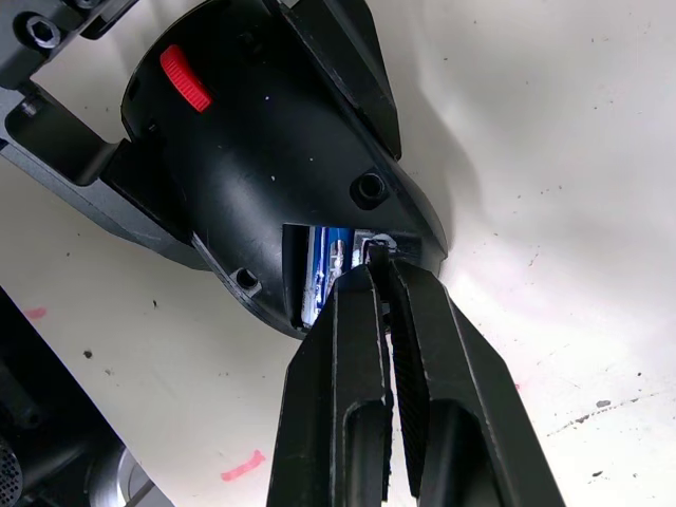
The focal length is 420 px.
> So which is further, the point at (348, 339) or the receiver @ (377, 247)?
The receiver @ (377, 247).
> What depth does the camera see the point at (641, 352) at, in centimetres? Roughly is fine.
13 centimetres.
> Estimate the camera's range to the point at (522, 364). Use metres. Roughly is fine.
0.13 metres.
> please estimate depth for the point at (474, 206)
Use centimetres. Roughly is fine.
12 centimetres.
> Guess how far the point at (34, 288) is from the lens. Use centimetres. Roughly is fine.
15 centimetres.
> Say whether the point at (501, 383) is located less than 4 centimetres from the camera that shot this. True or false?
False.
